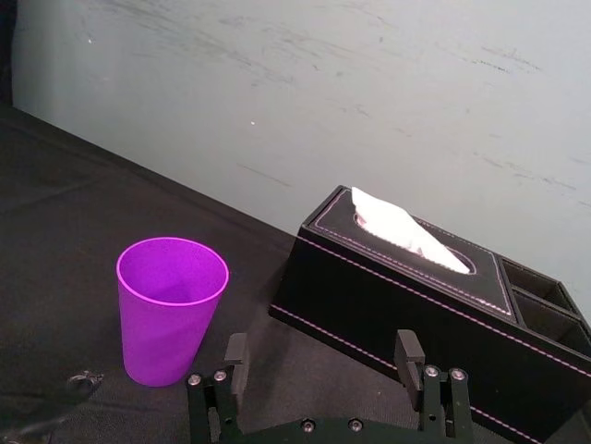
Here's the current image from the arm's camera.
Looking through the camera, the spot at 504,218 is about 24.0 in away.
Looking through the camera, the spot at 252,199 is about 29.7 in away.
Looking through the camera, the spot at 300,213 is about 28.7 in away.
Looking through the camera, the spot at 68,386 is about 8.5 in away.
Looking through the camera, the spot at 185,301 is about 10.2 in away.
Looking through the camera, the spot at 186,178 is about 31.2 in away.
